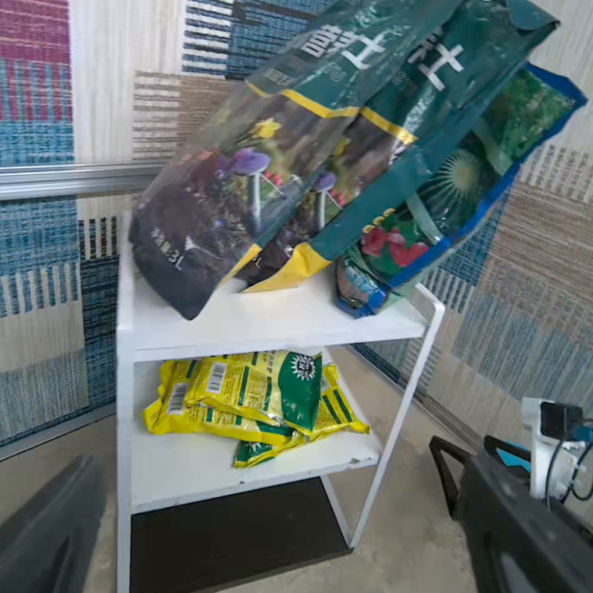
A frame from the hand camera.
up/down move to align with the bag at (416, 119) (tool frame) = 3 cm up
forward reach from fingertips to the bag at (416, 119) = 26 cm
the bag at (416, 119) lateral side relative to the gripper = right
